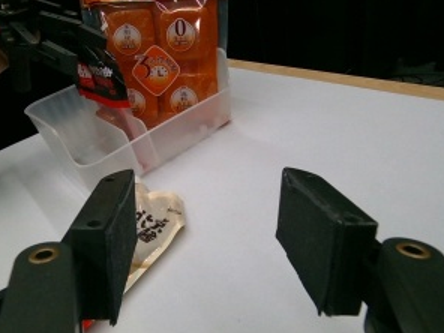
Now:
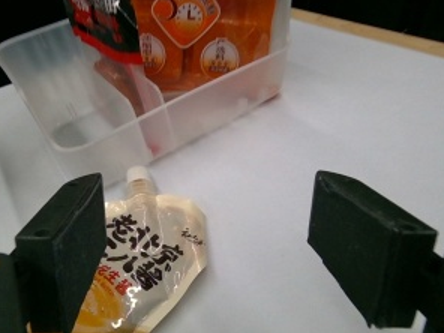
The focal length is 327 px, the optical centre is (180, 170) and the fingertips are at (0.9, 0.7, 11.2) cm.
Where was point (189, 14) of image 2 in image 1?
[159, 72]
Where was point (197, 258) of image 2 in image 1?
[178, 222]
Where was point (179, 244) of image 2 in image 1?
[166, 217]
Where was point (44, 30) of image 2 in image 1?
[57, 94]
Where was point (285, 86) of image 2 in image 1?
[233, 114]
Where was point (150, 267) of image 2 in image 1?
[148, 231]
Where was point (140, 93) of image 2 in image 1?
[130, 127]
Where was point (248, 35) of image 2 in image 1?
[201, 82]
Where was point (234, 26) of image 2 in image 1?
[191, 77]
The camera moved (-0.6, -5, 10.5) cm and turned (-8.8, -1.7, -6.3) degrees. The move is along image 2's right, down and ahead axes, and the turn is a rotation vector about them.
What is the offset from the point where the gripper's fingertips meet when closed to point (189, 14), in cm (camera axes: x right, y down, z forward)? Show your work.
Same point in image 1: (159, 72)
Lens distortion: small
Corrected for the turn = (159, 72) rotated by (8.8, 1.7, 6.3) degrees = (182, 13)
Parallax in x = 182 - 189 = -7 px, too small to triangulate
Depth ~ 28.6 cm
Right of the camera ~ 0.8 cm
Down from the camera ~ -13.8 cm
From the fingertips = (right, down, depth) - fingertips = (0.8, -13.8, 28.6) - (0.9, 0.7, 11.2) = (-0.1, -14.5, 17.4) cm
Between the fingers? no
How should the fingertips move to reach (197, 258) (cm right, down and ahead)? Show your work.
Same point in image 1: (178, 222)
Lens distortion: small
Corrected for the turn = (178, 222) rotated by (8.8, 1.7, 6.3) degrees = (185, 171)
Parallax in y = 171 - 258 = -87 px
Pixels from centre = 171 - 170 = 1 px
Depth = (focal length * move down - pixels from centre * move ahead) / parallax = (327 * (-5) - 1 * 10.5) / (-87) = (-1635 - 10.5) / (-87) = -1645.5 / (-87) = 18.9 cm
Right of the camera = (x - centre x) * depth / focal length = (197 - 180) * 18.9 / 327 = 1.0 cm
Down from the camera = (y - centre y) * depth / focal length = (258 - 170) * 18.9 / 327 = 5.1 cm
From the fingertips = (right, down, depth) - fingertips = (1.0, 5.1, 18.9) - (0.9, 0.7, 11.2) = (0.1, 4.4, 7.7) cm
Between the fingers? no
